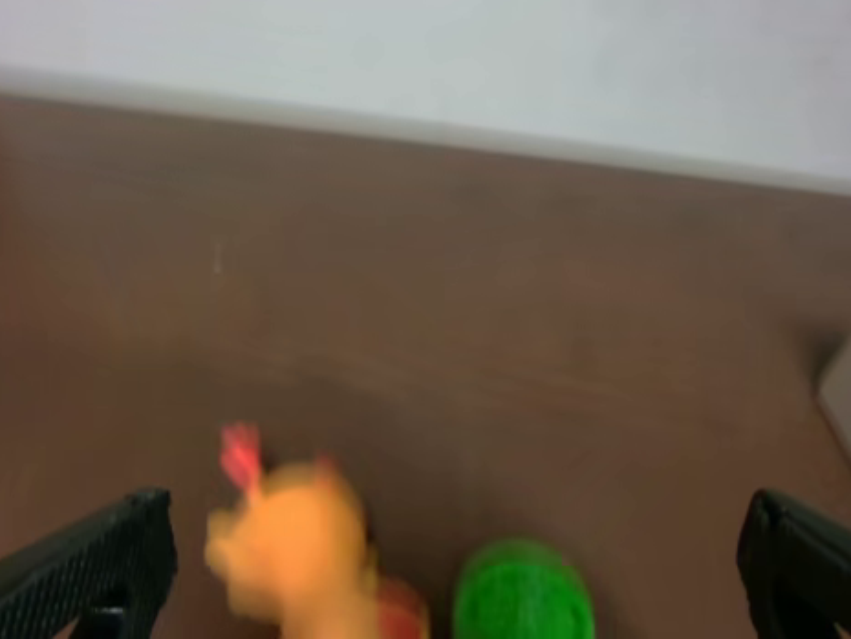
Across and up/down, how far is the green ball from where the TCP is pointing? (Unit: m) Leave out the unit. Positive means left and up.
(-0.028, -0.116)
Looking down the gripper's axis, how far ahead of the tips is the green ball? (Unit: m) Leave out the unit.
0.075
